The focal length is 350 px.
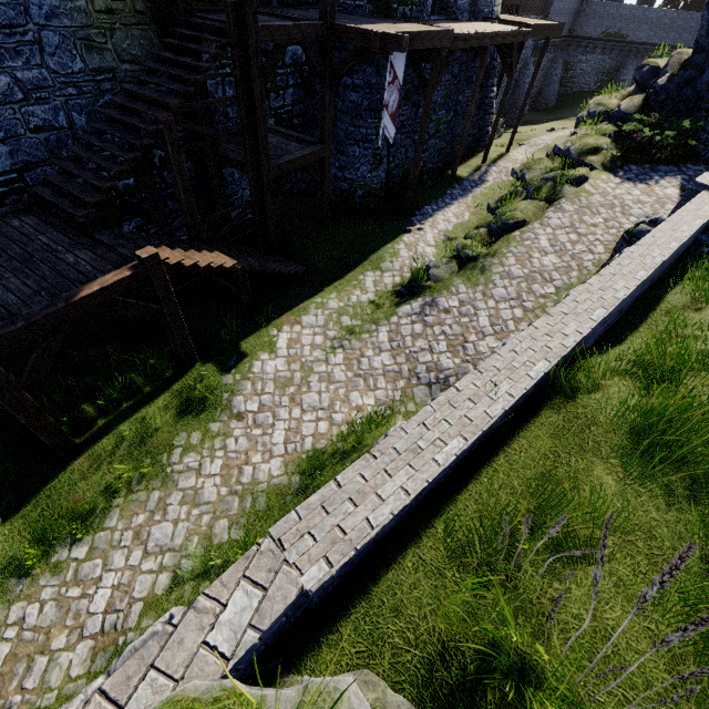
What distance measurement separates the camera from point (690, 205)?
23.7ft

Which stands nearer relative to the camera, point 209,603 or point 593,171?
point 209,603

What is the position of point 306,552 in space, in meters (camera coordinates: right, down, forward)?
(-0.33, 1.34, 2.40)

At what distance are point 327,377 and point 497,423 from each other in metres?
5.96

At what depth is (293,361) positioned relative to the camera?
9.30 m

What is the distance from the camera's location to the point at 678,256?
7.95 m

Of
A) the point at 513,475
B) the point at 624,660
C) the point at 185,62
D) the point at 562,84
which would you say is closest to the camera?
the point at 624,660

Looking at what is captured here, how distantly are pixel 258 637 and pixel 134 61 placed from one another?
1322cm

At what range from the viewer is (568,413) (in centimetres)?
383

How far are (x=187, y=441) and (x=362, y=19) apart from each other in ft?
45.6

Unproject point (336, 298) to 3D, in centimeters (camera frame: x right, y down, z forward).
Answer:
(-58, -177, 1122)

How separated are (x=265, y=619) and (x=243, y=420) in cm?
634

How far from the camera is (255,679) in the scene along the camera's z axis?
7.58 ft

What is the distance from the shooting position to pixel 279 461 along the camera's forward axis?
7.49 m

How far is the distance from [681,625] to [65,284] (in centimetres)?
831

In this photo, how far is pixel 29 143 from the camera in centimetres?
855

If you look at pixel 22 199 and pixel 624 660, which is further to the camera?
pixel 22 199

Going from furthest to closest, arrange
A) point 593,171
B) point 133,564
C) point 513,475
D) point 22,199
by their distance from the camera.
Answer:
point 593,171 → point 22,199 → point 133,564 → point 513,475

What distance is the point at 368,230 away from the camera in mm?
14414

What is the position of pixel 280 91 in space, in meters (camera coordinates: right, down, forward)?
(-2.87, -10.24, 13.80)

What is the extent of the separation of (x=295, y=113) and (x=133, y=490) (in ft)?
49.7

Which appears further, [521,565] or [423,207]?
[423,207]

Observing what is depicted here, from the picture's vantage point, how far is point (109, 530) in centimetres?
657
